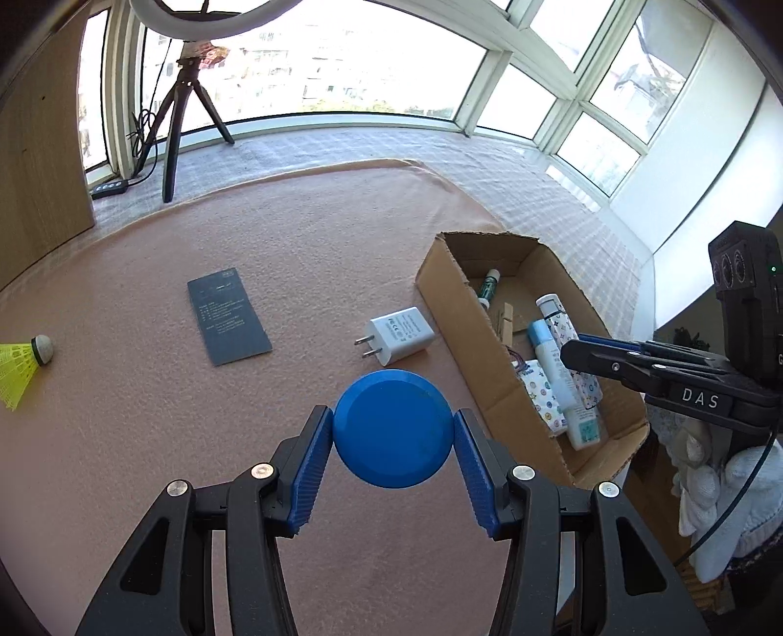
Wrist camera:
Q1. Tell me how wide the blue round lid is.
A1. roughly 45 millimeters

Q2. Work out how far the cardboard box is from the camera's viewpoint.
A2. roughly 324 millimeters

Q3. For the tripod leg near x=210, y=109 and the blue round lid, which is farther from the camera?
A3. the tripod leg

